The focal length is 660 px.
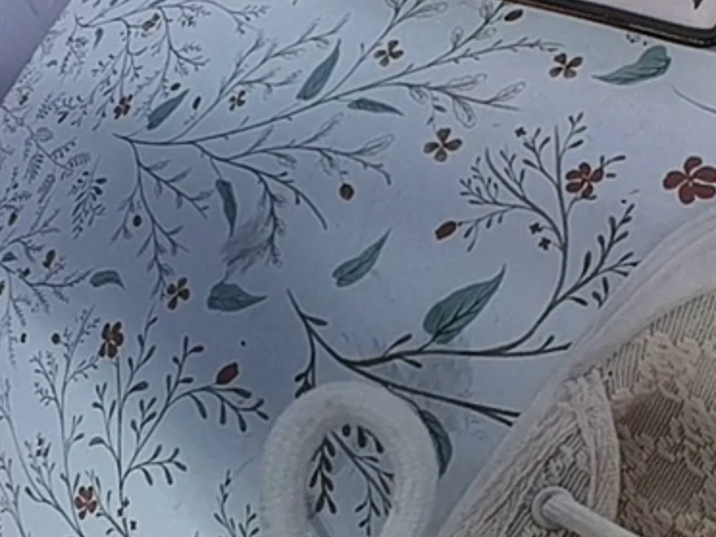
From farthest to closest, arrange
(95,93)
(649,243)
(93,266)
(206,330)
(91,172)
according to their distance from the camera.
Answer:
(95,93) → (91,172) → (93,266) → (206,330) → (649,243)

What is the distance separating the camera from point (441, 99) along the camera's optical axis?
24.8 cm

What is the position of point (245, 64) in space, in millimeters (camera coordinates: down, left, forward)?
(-106, 59, 329)

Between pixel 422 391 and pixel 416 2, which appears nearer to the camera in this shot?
pixel 422 391

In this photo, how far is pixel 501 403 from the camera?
189mm

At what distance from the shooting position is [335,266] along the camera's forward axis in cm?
24.2

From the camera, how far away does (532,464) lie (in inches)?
5.04

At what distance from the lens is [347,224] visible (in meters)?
0.247

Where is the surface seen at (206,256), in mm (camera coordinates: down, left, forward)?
(-5, 66, 283)

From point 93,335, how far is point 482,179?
202mm

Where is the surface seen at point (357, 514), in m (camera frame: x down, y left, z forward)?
(0.078, 0.000, 0.198)

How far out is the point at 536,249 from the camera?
0.203m

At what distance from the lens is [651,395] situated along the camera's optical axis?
13.0 centimetres

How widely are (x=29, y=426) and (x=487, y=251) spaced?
249 millimetres

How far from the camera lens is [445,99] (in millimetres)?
248

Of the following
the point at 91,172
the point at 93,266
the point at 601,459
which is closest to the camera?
the point at 601,459

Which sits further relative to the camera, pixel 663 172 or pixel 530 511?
pixel 663 172

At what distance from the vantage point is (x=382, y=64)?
0.275 metres

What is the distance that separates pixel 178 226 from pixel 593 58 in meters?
0.198

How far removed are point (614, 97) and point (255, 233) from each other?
0.153 m

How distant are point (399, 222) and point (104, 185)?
20.3 centimetres

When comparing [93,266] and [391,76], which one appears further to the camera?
[93,266]
